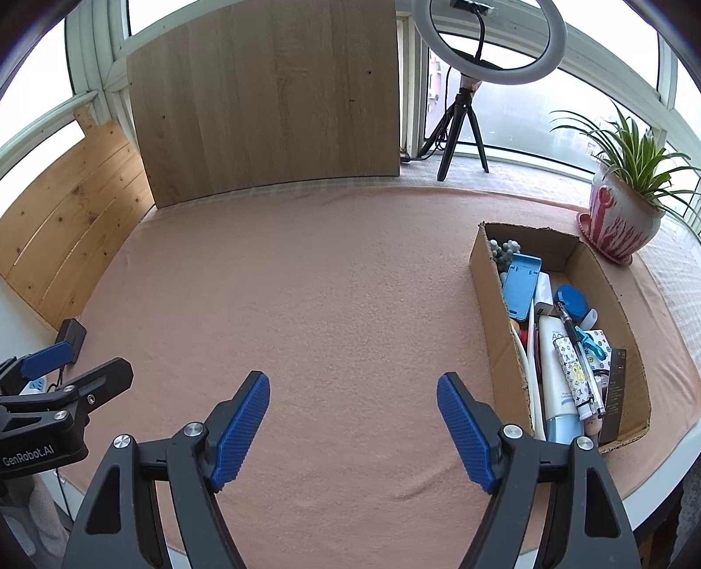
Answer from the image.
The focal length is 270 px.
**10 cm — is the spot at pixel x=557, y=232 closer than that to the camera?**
No.

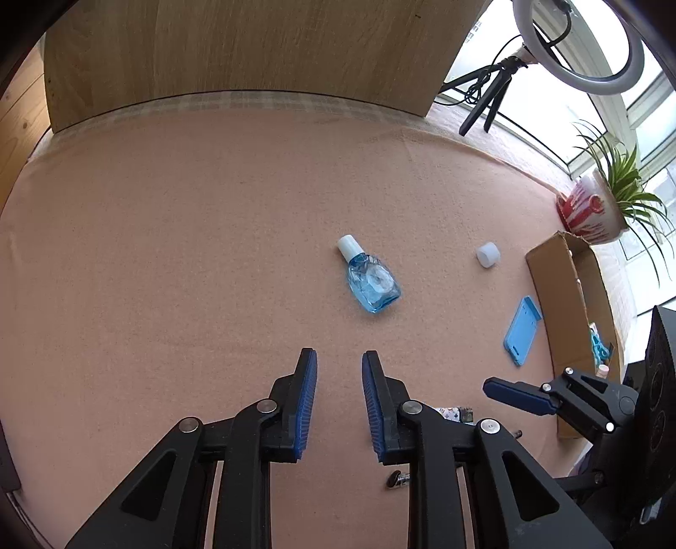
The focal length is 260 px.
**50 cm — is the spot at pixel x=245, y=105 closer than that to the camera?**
Yes.

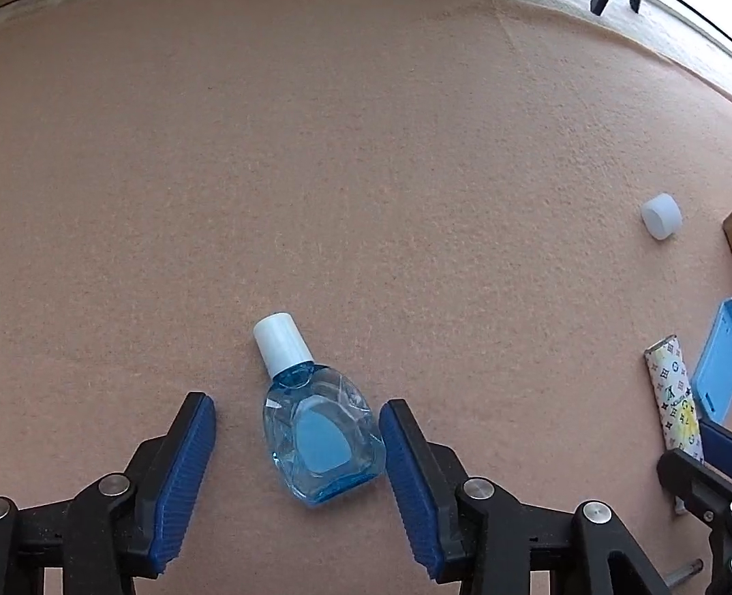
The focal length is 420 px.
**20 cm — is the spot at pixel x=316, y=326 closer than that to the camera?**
Yes.

